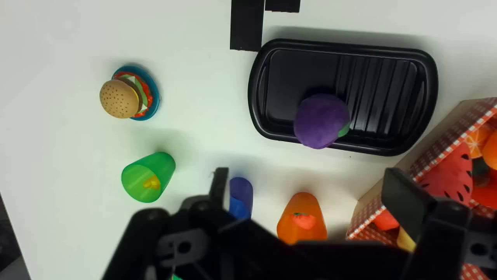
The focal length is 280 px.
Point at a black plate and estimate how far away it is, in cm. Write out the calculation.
Position in the image: (382, 78)
Endpoints: (248, 90), (435, 105)
Size in the image = sqrt((435 - 248)^2 + (105 - 90)^2) = 188 px
Actual size: about 25.8 cm
Depth = focal length * actual size / size in the image = 280 * 25.8 / 188 = 38.4 cm
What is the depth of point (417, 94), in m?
0.394
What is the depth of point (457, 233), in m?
0.093
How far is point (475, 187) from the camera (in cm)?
39.7
